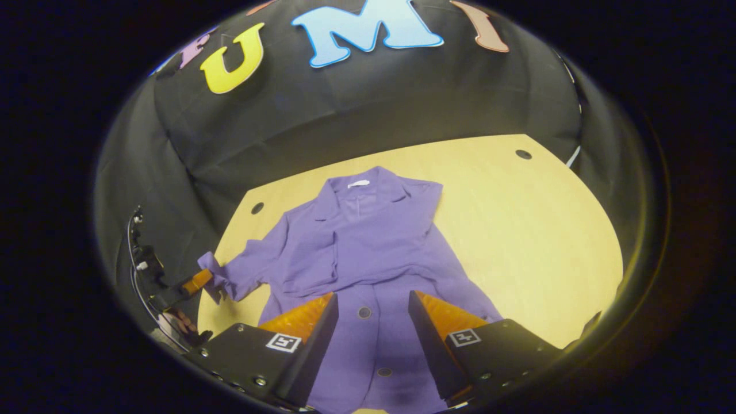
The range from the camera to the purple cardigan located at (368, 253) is 304mm.
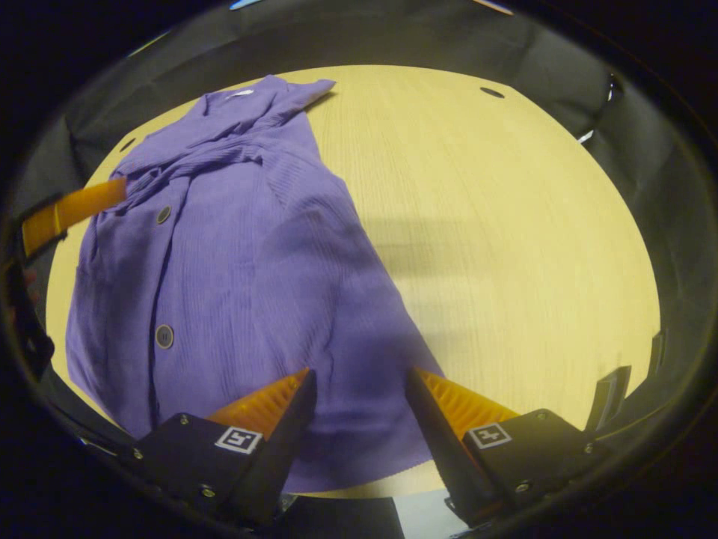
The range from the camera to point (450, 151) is 218mm.
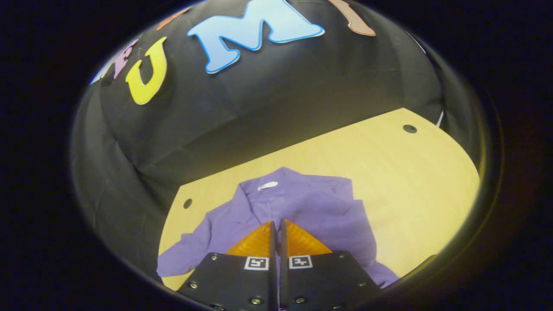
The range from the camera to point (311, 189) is 277mm.
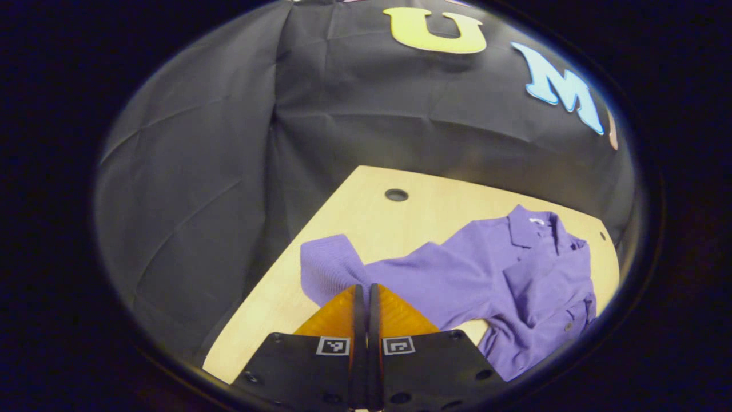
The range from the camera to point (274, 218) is 833mm.
